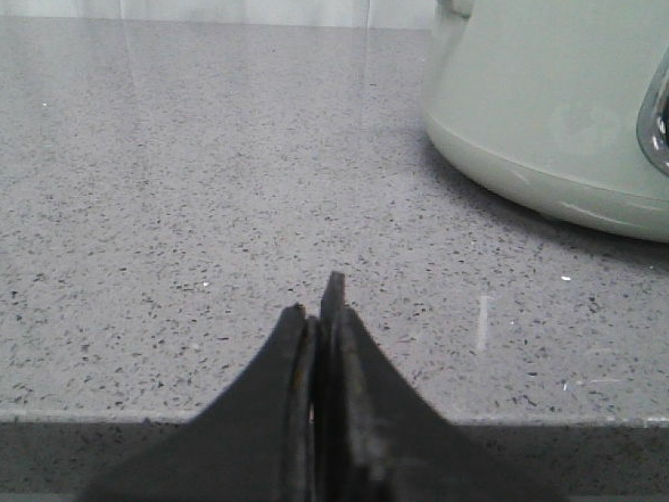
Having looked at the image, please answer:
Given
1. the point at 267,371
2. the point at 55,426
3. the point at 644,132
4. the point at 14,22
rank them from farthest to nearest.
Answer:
the point at 14,22
the point at 644,132
the point at 55,426
the point at 267,371

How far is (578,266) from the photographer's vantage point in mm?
260

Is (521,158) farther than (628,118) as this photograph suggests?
Yes

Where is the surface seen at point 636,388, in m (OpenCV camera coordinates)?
(0.103, 0.047, 0.197)

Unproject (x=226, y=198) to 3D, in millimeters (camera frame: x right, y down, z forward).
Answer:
(-60, -29, 307)

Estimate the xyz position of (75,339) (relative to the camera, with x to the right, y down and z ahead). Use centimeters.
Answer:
(-9.5, 3.2, 20.7)

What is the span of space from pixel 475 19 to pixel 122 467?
0.868ft

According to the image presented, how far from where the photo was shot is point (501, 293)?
9.49 inches

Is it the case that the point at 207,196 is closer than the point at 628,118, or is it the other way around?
the point at 628,118

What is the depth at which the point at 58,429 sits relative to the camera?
179 mm

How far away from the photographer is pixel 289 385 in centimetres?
8.8

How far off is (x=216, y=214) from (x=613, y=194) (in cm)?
18.9

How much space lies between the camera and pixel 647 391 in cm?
19.6

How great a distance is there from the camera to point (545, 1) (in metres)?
0.24

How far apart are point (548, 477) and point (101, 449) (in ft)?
0.48

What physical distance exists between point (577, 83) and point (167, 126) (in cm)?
27.6

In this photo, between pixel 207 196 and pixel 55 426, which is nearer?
pixel 55 426

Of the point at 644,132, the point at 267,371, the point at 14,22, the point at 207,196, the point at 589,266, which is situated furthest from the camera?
the point at 14,22

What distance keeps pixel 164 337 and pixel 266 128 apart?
22.8cm

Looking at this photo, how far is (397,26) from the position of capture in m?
0.73

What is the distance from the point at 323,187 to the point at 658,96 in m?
0.17

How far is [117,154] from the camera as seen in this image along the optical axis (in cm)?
35.3

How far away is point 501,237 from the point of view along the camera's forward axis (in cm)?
28.1
